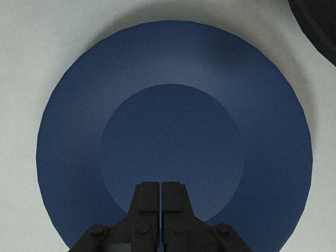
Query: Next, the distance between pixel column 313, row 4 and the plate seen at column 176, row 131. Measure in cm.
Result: 12.8
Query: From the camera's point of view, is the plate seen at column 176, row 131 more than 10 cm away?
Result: yes
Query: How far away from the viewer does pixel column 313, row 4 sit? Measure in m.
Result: 0.197
